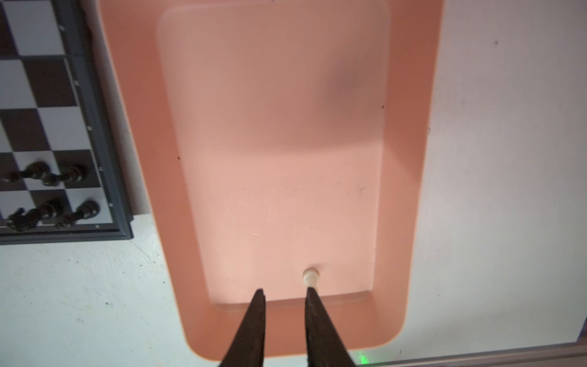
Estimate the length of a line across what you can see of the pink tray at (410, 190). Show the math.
Real span ~ 18.6 cm
Edge pixels: (144, 180), (421, 180)
Span in pixels = 421 - 144 = 277 px
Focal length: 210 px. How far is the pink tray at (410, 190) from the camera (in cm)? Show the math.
Distance from the camera = focal length * real span / span in pixels = 210 * 18.6 / 277 = 14.1 cm
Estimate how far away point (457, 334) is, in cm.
23.4
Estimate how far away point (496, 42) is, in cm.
15.5
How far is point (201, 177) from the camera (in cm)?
17.4
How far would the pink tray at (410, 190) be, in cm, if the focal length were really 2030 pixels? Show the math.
Distance from the camera = focal length * real span / span in pixels = 2030 * 18.6 / 277 = 136.3 cm
